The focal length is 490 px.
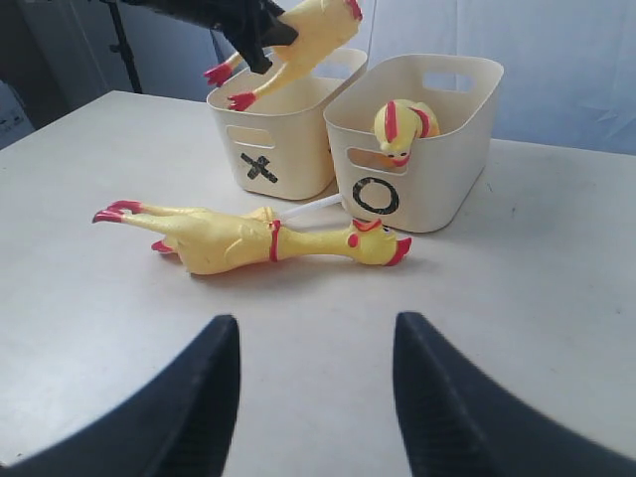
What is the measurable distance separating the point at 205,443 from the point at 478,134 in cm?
58.0

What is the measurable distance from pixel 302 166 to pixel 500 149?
318 millimetres

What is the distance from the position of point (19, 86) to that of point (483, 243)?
168.0cm

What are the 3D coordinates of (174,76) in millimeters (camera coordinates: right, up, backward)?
(-422, 419, -1460)

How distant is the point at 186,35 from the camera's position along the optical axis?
1.34m

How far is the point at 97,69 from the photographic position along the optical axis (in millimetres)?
1553

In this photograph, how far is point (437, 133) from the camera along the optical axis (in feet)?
1.92

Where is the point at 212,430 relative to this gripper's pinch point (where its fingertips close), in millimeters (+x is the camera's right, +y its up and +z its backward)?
(-19, -8, 28)

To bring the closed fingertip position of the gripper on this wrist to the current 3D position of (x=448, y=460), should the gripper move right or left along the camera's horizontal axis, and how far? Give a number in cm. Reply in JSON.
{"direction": "right", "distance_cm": 2.1}

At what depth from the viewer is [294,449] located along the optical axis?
42.5 cm

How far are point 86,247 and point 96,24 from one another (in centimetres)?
99.1

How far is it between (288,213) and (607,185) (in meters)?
0.43

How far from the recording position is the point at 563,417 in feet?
1.37

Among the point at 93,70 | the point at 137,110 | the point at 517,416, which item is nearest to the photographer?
the point at 517,416

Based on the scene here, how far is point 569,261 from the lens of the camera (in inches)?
21.96

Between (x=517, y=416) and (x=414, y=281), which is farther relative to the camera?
(x=414, y=281)

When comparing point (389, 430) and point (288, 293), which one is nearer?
point (389, 430)

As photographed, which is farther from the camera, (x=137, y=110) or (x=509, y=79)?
(x=137, y=110)

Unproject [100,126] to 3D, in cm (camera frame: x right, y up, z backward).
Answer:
(-45.2, 19.0, -103.4)

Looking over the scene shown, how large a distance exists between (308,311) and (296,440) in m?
0.15

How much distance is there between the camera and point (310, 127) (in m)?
0.64

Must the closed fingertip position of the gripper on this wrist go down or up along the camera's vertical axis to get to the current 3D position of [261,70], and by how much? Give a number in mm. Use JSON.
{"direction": "up", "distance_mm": 195}

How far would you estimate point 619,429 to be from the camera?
403 mm

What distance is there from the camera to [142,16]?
137.9cm

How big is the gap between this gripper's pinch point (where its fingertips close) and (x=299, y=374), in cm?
38.5

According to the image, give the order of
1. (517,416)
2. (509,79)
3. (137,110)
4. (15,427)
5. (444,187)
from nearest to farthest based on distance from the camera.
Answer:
(517,416)
(15,427)
(444,187)
(509,79)
(137,110)

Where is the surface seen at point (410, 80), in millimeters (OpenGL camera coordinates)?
(144, 209, -752)
